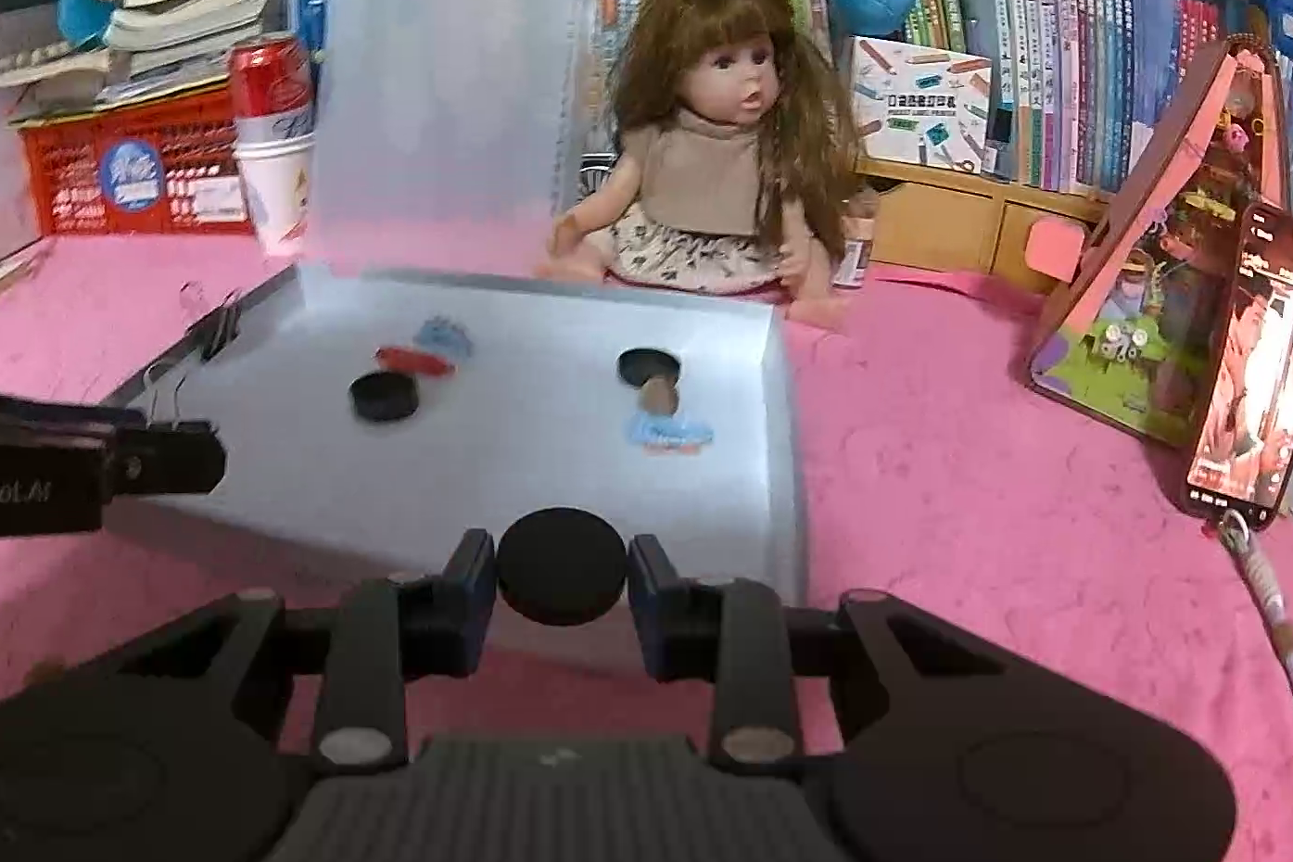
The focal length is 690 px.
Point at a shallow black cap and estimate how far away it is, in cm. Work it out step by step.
Pixel: (384, 396)
Edge pixels: (350, 396), (418, 396)
Size in the image = 418 - 350 = 68 px
Physical size ≈ 3.3 cm
Distance = focal length × physical size / size in the image = 690 × 3.3 / 68 = 33.5 cm
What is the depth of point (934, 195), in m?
0.473
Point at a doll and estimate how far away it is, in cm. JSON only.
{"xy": [729, 183], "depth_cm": 44.3}
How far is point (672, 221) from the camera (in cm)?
47.3
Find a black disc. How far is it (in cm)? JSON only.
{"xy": [559, 563], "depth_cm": 12.4}
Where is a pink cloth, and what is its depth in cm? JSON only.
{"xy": [966, 496], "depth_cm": 27.6}
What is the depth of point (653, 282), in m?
0.460
